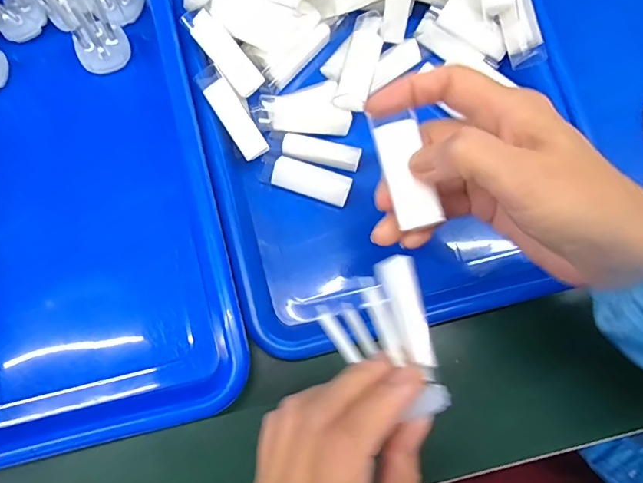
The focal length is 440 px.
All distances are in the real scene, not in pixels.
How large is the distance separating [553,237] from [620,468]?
0.182m

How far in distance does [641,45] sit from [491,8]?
335mm

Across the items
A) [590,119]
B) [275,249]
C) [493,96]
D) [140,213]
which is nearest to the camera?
[493,96]

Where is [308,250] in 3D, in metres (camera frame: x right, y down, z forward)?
(-0.010, 0.008, 0.318)

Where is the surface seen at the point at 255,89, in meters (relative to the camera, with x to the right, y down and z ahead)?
(-0.048, -0.108, 0.323)

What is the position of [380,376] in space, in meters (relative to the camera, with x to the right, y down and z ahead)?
(0.026, 0.061, 0.195)

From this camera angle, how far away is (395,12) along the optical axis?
333mm

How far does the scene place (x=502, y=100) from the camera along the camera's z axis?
0.729 ft

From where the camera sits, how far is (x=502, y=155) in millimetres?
197

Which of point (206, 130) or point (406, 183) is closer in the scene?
point (406, 183)

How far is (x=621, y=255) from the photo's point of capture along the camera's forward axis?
0.202m

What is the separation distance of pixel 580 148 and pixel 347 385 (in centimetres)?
14.5

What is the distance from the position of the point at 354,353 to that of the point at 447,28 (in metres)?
0.256

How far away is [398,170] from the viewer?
0.761 feet

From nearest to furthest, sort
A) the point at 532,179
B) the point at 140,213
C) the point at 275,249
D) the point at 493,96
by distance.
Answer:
the point at 532,179, the point at 493,96, the point at 275,249, the point at 140,213

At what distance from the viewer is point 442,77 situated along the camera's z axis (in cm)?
23.4

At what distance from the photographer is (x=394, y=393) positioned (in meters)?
0.180

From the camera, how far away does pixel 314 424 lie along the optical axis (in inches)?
7.10

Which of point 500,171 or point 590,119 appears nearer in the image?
point 500,171

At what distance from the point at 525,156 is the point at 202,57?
0.743 ft

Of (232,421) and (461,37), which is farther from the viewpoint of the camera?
(461,37)

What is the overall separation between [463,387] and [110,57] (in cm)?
37.3

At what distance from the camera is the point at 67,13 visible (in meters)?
0.307
